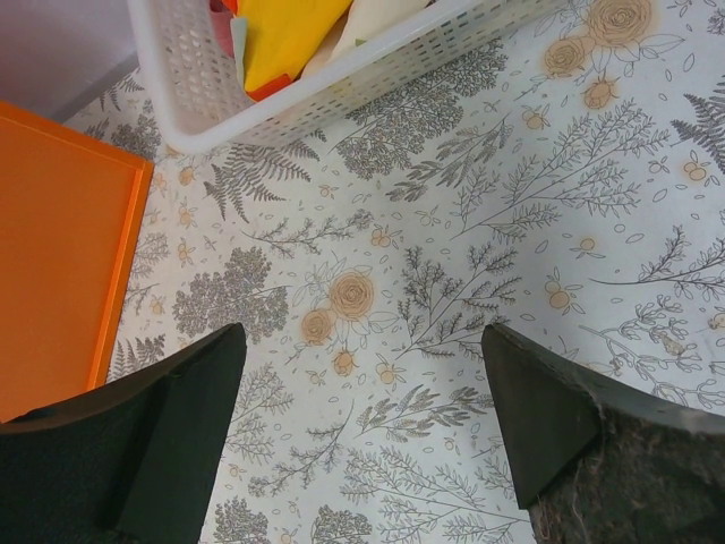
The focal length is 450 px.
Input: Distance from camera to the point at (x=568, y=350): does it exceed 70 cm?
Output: nope
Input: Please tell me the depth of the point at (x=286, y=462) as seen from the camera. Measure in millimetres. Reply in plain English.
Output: The range from the camera to the point at (x=286, y=462) is 372 mm.
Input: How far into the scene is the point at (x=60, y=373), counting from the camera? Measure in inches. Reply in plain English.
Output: Seen from the camera, the point at (x=60, y=373) lies at a depth of 16.6 in.
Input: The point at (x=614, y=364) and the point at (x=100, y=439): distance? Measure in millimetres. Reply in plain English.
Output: As the crow flies, the point at (x=614, y=364) to the point at (x=100, y=439) is 304 mm.
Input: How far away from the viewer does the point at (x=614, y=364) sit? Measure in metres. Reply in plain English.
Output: The range from the camera to the point at (x=614, y=364) is 0.290 m.
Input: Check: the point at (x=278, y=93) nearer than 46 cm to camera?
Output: yep
